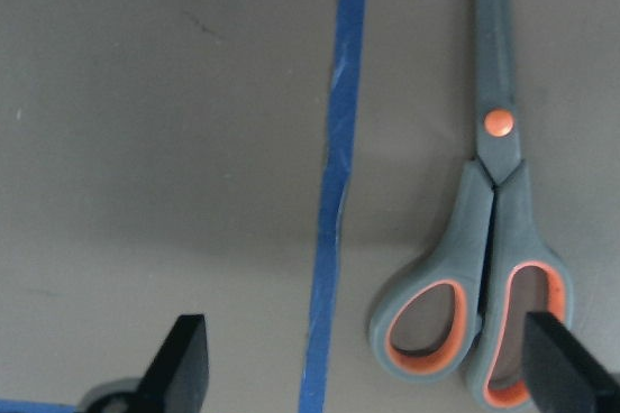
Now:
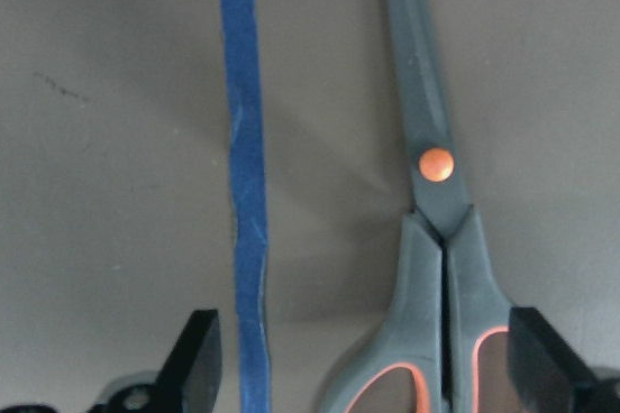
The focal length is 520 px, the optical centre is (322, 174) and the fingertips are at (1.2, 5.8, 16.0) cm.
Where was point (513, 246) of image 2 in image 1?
[552, 198]
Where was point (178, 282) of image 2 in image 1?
[274, 194]
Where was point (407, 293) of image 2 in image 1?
[459, 225]
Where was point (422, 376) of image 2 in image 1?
[463, 293]
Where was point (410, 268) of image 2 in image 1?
[465, 205]
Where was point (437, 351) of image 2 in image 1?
[478, 275]
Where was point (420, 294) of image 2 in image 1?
[471, 226]
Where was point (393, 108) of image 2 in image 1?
[469, 72]
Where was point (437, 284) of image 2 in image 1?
[486, 220]
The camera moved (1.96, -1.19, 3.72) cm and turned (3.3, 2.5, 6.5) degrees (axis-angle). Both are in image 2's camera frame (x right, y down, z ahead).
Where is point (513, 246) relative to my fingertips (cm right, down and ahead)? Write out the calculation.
In image 1: (552, 198)
Lens distortion: small
With the camera's turn undone = (552, 198) rotated by (-3.3, -2.5, -6.5) degrees = (529, 203)
Shift in y = 203 − 246 = -43 px
Pixels from centre = 203 − 174 = 29 px
Depth = (focal length × move down − pixels from centre × move ahead) / shift = (520 × (-1.19) − 29 × 3.72) / (-43) = (-618.8 − 107.88) / (-43) = -726.68 / (-43) = 16.9 cm
Right of the camera = (x − centre x) × depth / focal length = (513 − 322) × 16.9 / 520 = 6.2 cm
Down from the camera = (y − centre y) × depth / focal length = (246 − 174) × 16.9 / 520 = 2.3 cm
From the fingertips = (right, down, depth) − fingertips = (6.2, 2.3, 16.9) − (1.2, 5.8, 16.0) = (5.0, -3.5, 0.9) cm
Between the fingers? no
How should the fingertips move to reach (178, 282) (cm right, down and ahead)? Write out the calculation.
In image 1: (274, 194)
Lens distortion: small
With the camera's turn undone = (274, 194) rotated by (-3.3, -2.5, -6.5) degrees = (255, 231)
Shift in x = 255 − 178 = 77 px
Pixels from centre = 255 − 322 = -67 px
Depth = (focal length × move right − pixels from centre × move ahead) / shift = (520 × 1.96 − (-67) × 3.72) / 77 = (1019.2 − (-249.24)) / 77 = 1268.44 / 77 = 16.5 cm
Right of the camera = (x − centre x) × depth / focal length = (178 − 322) × 16.5 / 520 = -4.6 cm
Down from the camera = (y − centre y) × depth / focal length = (282 − 174) × 16.5 / 520 = 3.4 cm
From the fingertips = (right, down, depth) − fingertips = (-4.6, 3.4, 16.5) − (1.2, 5.8, 16.0) = (-5.8, -2.4, 0.5) cm
Between the fingers? no
